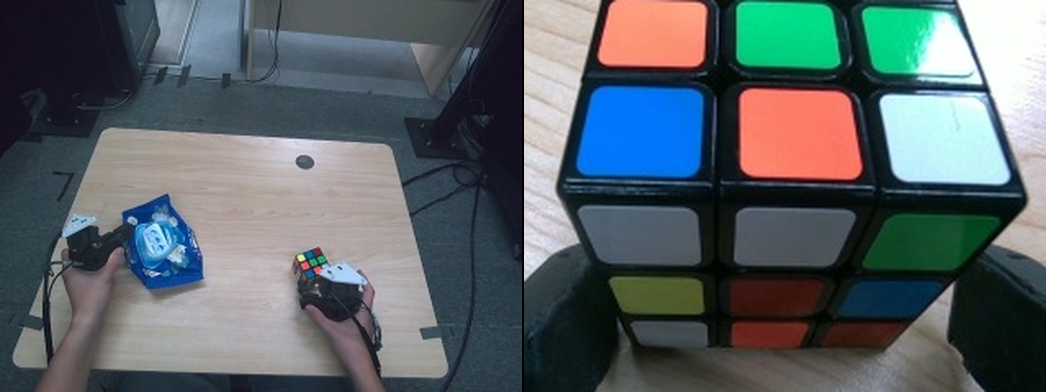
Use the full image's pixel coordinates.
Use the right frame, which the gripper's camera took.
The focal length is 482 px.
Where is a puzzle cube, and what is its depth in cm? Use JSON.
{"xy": [785, 149], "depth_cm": 5.3}
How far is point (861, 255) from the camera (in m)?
0.060
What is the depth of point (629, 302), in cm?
7.3
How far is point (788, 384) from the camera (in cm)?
10.1
